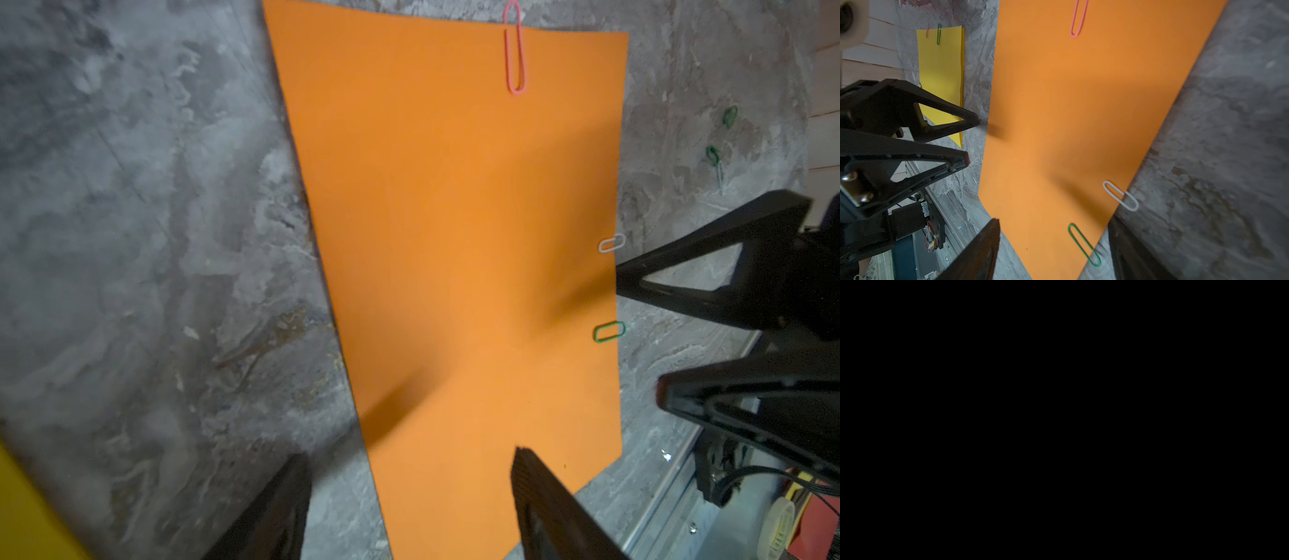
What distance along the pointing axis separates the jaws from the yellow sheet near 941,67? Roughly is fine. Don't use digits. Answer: twenty centimetres
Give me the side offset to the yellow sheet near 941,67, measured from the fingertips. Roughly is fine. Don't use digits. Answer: left by eighteen centimetres
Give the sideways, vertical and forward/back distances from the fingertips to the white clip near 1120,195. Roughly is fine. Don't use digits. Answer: right by four centimetres / up by two centimetres / forward by one centimetre
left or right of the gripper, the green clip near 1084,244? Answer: right
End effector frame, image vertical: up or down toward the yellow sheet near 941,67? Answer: up
